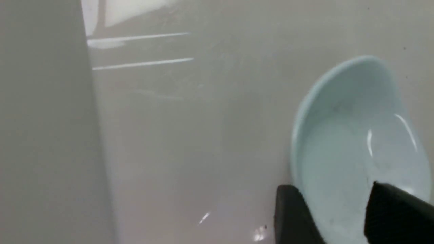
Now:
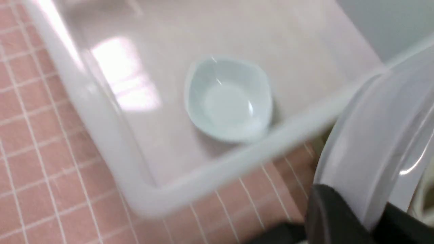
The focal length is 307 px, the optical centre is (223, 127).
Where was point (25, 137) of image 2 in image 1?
out of view
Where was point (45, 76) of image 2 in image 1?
out of view
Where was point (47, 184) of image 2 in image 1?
out of view
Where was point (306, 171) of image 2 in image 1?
out of view
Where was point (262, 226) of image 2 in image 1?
out of view
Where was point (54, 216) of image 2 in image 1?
out of view
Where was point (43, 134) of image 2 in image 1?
out of view
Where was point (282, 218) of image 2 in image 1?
out of view
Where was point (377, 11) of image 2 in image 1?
out of view
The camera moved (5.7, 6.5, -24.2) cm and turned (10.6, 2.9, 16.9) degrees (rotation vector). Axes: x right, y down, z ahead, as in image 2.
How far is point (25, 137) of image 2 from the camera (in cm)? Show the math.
In image 1: out of view, so can't triangulate
Depth ≈ 40.4 cm
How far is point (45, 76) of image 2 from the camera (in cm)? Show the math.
In image 1: out of view, so can't triangulate
Depth ≈ 43.7 cm
